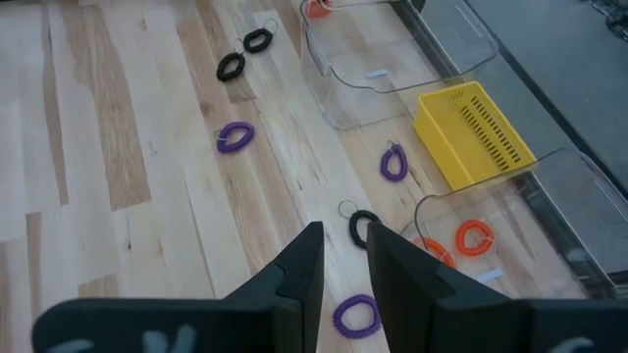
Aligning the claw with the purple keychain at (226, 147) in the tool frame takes 132 mm to the left and 57 mm down.
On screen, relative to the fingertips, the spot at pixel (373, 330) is lower.
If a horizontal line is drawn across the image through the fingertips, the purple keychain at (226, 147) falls above it.
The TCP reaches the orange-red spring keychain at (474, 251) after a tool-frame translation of 194 mm to the right, 177 mm down and 255 mm forward.
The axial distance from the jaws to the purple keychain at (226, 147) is 322 mm.
